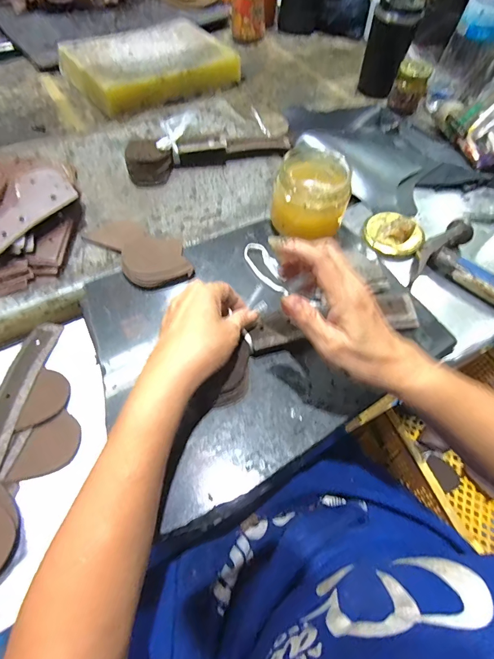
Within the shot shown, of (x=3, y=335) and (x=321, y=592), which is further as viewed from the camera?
(x=3, y=335)

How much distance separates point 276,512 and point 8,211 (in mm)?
433

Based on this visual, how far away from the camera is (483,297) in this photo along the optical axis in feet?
1.44

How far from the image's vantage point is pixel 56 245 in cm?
40.1

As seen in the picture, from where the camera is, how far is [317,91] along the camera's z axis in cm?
76.0

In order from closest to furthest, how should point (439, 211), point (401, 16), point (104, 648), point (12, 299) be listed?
point (104, 648) → point (12, 299) → point (439, 211) → point (401, 16)

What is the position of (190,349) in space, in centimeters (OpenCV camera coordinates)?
(-4.2, 1.5, 26.6)

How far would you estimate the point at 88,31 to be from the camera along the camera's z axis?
804 mm

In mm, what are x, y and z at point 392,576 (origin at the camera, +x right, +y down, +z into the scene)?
(91, 155, 227)

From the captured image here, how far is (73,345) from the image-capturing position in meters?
0.39

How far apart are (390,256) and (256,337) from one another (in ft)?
0.81

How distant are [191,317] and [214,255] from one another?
0.526ft

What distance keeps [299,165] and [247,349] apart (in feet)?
0.77

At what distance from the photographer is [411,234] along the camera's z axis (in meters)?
0.49

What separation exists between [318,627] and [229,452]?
0.14 meters

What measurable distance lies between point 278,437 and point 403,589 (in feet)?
0.45

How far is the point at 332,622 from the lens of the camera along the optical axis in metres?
0.20

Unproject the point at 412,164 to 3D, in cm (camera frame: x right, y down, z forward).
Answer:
(26.9, -26.8, 58.7)

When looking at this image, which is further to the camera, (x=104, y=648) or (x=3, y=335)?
(x=3, y=335)

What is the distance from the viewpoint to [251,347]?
0.34 meters

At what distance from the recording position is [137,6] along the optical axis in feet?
2.83

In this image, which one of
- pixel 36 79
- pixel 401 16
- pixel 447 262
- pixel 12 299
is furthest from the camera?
pixel 36 79
